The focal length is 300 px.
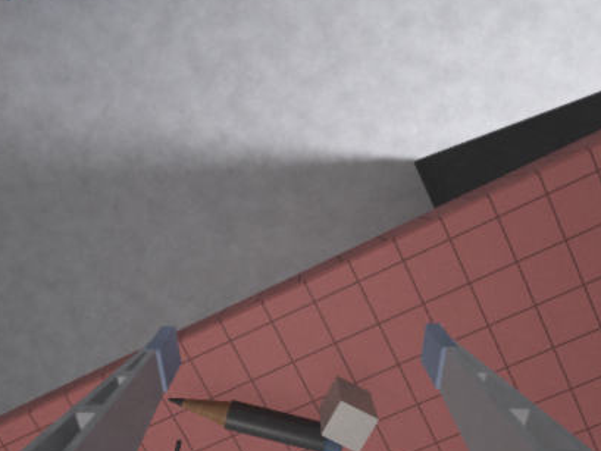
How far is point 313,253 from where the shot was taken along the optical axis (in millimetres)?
868

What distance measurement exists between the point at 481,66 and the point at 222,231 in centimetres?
83.6

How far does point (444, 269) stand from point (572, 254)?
0.076 metres

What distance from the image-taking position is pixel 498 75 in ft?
2.677

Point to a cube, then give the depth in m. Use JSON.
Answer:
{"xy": [347, 415], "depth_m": 0.167}

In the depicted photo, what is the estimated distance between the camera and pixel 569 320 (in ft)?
0.603

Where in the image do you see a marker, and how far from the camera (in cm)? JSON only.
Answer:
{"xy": [263, 423], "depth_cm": 17.9}

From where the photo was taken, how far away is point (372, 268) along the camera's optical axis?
7.25 inches

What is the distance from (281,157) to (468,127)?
51.7cm

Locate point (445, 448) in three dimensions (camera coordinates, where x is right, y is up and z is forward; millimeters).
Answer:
(96, -148, 193)

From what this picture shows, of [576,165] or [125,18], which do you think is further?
[125,18]

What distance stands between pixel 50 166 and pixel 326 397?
3.438 ft

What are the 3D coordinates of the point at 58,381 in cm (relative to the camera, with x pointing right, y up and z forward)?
(-77.6, -50.0, 92.3)

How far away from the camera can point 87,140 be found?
0.858m

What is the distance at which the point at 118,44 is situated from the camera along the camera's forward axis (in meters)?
0.834

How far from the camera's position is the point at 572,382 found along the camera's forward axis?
18.7 centimetres

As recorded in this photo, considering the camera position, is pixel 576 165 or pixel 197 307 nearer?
pixel 576 165

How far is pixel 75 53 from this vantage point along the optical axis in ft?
2.753
